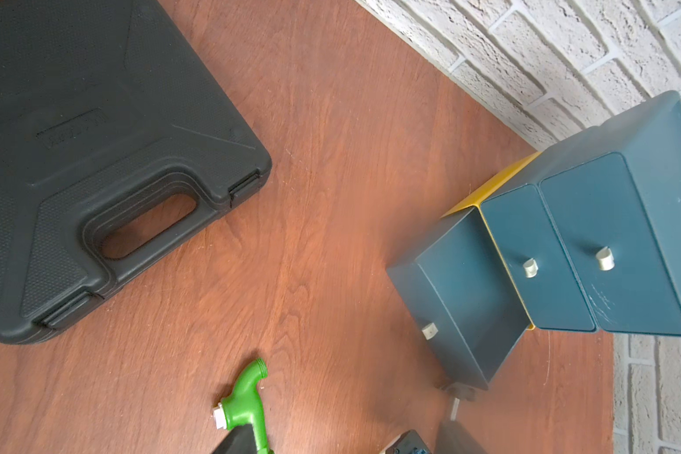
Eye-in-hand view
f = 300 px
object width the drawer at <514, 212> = 0.07 m
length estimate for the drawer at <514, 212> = 0.18 m
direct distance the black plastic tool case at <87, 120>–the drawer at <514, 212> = 0.41 m
